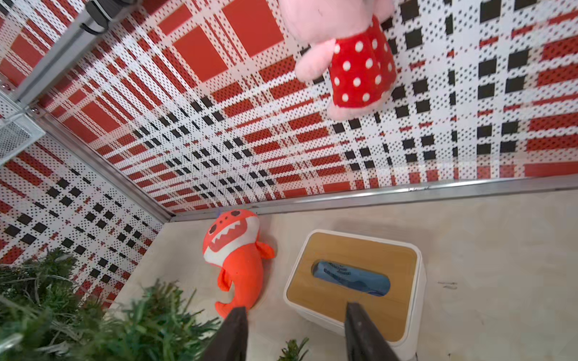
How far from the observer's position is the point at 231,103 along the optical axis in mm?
476

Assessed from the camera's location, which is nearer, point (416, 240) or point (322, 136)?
point (416, 240)

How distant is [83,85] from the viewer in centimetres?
53.3

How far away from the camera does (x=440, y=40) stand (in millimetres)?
312

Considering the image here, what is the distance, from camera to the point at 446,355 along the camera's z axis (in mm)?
277

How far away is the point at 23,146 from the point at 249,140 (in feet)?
1.603

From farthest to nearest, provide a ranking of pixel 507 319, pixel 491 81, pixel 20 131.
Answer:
pixel 20 131 → pixel 491 81 → pixel 507 319

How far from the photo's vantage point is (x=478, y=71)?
32.4 centimetres

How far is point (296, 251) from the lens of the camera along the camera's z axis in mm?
485

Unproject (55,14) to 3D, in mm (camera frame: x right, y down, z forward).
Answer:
(-398, -263, 425)

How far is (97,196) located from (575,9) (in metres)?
1.020

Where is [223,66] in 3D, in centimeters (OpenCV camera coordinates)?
(-11.1, -18.1, 42.1)

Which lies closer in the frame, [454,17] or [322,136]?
[454,17]

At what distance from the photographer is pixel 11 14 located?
44.9 cm

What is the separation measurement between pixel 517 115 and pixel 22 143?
0.933 m

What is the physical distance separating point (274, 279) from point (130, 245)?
1.922ft

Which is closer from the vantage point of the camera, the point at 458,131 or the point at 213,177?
the point at 458,131

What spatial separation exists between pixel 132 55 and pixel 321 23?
15.12 inches

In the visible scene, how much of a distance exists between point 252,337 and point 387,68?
429 millimetres

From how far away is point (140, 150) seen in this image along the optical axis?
0.658m

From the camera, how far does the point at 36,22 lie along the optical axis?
1.471 ft

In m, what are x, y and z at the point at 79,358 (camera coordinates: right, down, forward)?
(-0.107, 0.085, 0.122)

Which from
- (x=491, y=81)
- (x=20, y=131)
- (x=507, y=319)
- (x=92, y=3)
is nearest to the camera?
(x=507, y=319)
